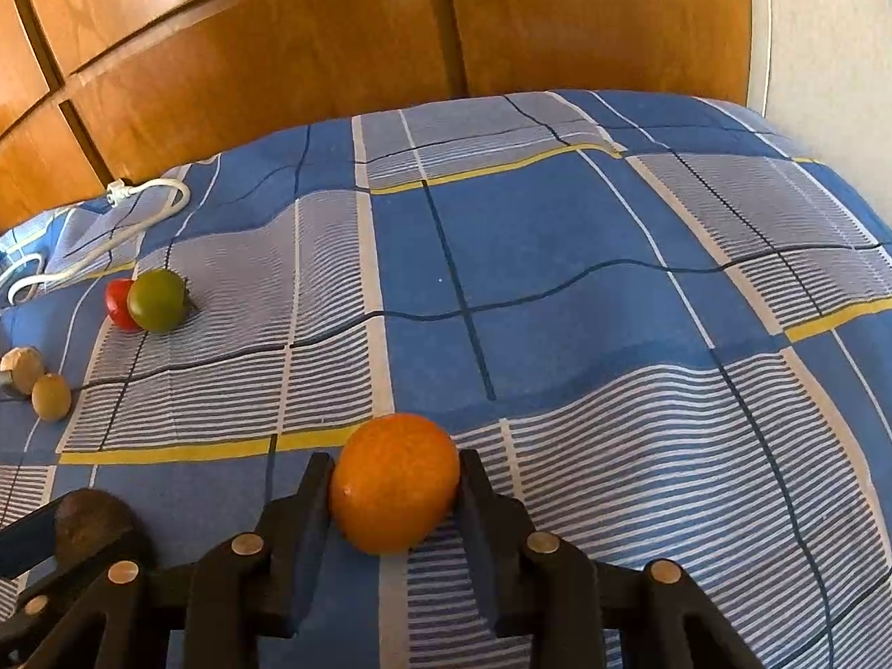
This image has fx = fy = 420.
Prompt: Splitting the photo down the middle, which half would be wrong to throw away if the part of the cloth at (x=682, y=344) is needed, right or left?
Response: right

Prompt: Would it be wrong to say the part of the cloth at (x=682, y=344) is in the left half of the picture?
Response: yes

